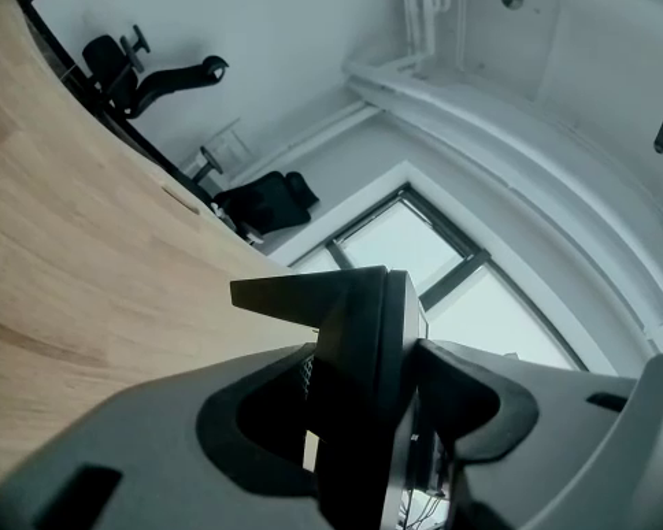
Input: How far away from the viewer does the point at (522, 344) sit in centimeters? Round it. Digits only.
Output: 105
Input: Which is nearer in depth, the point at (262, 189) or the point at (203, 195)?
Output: point at (203, 195)
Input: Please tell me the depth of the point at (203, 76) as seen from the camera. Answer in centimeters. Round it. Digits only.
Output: 97
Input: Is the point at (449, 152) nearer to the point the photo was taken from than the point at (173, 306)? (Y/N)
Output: N
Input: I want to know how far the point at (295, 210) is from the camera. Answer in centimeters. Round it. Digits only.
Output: 153
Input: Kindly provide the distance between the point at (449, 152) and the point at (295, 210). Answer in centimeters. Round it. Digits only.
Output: 127
